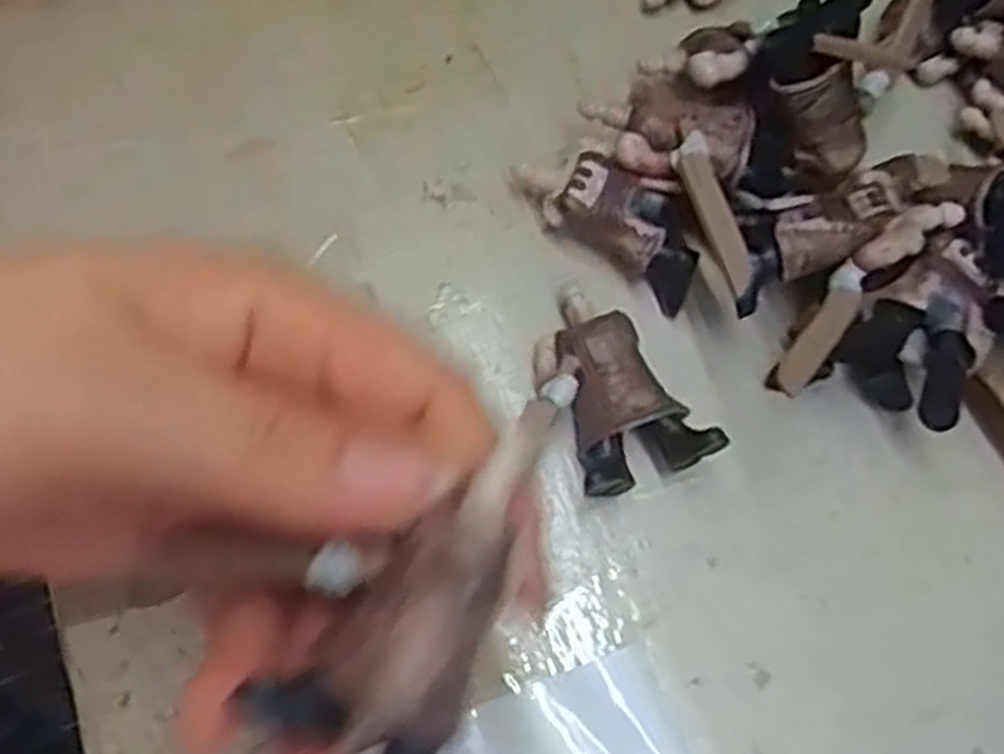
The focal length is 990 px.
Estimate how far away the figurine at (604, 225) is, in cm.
28.2
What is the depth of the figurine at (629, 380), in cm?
26.6
